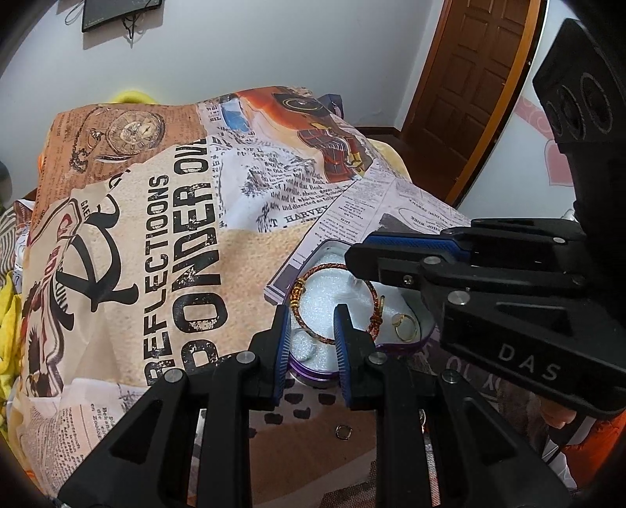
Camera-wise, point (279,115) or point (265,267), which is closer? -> point (265,267)
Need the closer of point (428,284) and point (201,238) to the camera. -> point (428,284)
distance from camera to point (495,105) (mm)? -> 1061
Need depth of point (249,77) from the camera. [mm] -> 1032
